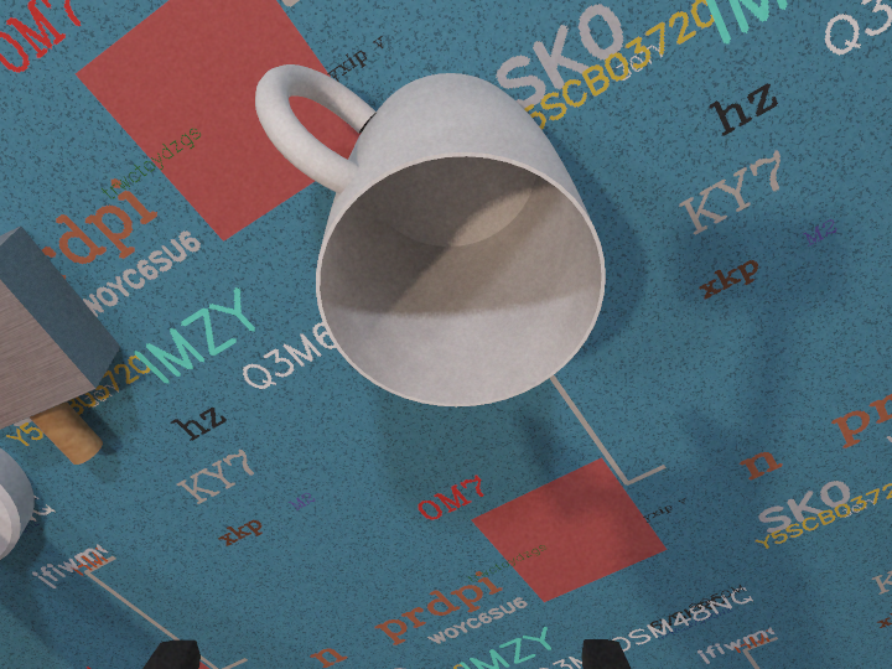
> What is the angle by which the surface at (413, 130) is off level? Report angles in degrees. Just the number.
89
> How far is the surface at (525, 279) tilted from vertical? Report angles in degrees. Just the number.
3
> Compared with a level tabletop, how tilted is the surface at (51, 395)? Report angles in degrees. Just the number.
0
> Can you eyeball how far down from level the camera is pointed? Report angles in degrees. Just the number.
58
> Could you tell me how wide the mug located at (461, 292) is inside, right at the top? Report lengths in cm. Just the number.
8.2
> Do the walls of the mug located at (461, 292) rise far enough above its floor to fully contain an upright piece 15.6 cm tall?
no
